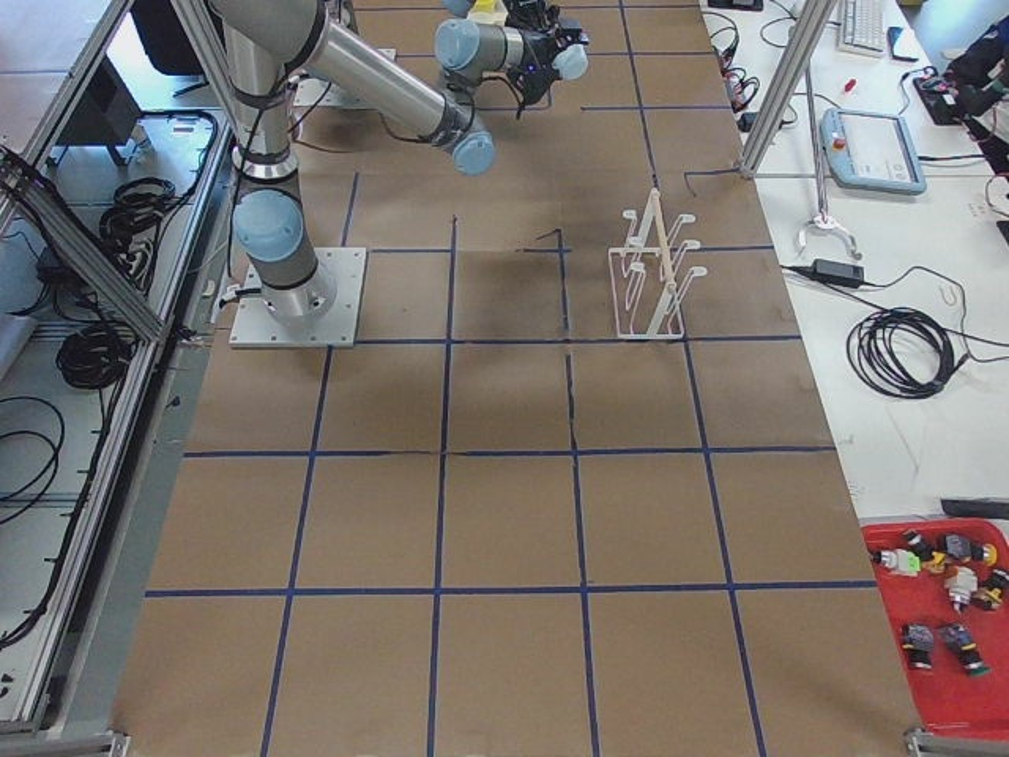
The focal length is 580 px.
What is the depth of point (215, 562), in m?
0.97
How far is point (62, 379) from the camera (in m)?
1.88
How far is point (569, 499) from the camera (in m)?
1.02
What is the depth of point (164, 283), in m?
2.08
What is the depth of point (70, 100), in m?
1.56
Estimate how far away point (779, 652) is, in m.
0.89
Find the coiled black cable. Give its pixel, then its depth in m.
(904, 352), 1.236 m
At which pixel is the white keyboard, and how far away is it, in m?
(860, 32), 1.770 m
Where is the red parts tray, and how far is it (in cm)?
(930, 573), 100.8 cm
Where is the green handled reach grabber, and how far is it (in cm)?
(823, 220), 141.3 cm
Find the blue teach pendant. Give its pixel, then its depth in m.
(863, 150), 1.514 m
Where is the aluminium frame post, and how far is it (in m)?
(809, 32), 1.101 m
